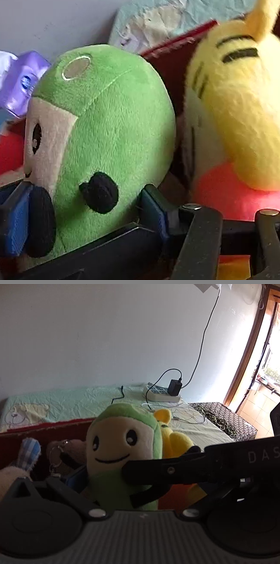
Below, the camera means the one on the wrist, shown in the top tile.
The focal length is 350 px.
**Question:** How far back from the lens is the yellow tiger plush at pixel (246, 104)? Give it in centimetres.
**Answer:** 13.3cm

